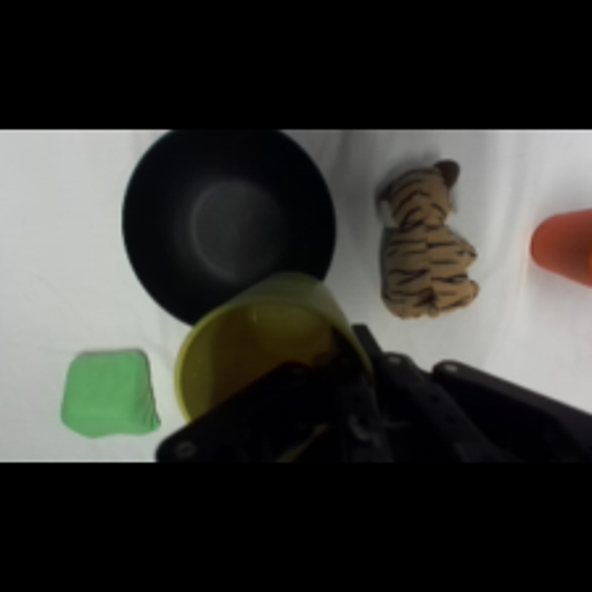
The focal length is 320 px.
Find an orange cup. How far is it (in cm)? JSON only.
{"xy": [561, 244], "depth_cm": 29.0}
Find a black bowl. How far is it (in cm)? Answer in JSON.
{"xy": [210, 215], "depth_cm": 31.8}
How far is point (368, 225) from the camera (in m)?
0.328
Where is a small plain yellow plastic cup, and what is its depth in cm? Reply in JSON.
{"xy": [286, 318], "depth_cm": 19.7}
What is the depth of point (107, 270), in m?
0.334
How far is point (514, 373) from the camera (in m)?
0.369
